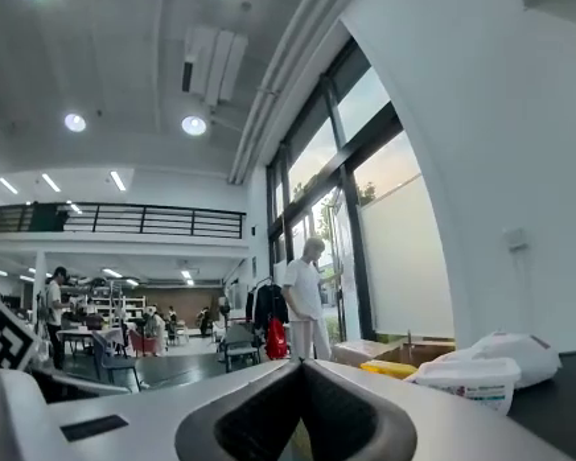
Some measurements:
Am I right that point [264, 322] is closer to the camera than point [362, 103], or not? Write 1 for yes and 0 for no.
0
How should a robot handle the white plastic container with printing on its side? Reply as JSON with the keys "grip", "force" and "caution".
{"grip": "hold it by opposite sides", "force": "gentle", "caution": "keep it upright in case there is something inside, and avoid snagging the white plastic bag beside it"}
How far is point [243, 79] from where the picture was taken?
About 12.6 ft.
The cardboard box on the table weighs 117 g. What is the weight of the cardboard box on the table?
The cardboard box weighs 117 g.
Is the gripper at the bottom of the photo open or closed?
The gripper looks closed or nearly closed, with its two dark fingers meeting at their tips.
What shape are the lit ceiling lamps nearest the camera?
Round
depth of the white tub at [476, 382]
Estimated at 0.5 ft.
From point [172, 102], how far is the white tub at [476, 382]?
The distance is about 19.6 ft.
